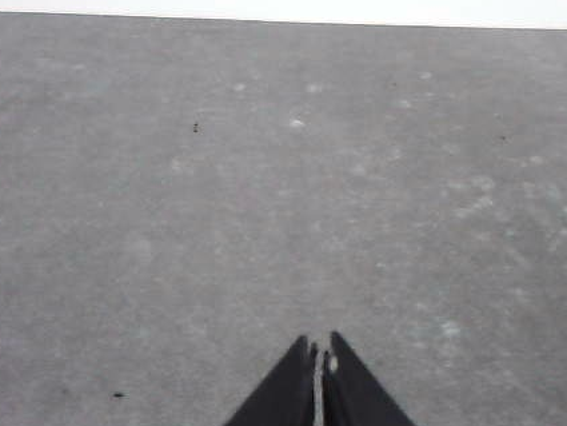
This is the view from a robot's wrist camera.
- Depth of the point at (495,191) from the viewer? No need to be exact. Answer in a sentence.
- The camera is separated from the point at (495,191) by 16 in.
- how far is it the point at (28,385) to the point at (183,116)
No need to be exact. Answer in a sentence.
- The actual distance between the point at (28,385) and the point at (183,116) is close to 11 in.
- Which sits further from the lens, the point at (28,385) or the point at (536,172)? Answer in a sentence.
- Comparing how far the point at (536,172) and the point at (28,385) are from the camera, the farther is the point at (536,172).
